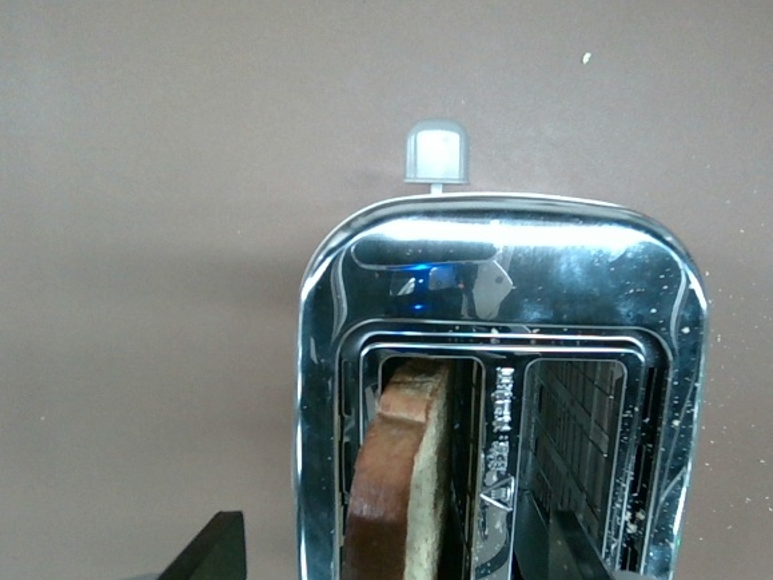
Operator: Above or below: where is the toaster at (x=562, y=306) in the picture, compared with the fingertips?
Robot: Above
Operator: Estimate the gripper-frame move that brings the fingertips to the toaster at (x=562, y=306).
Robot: 6cm to the right; 7cm up; 2cm forward
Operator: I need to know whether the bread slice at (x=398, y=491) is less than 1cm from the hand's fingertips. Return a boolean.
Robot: False
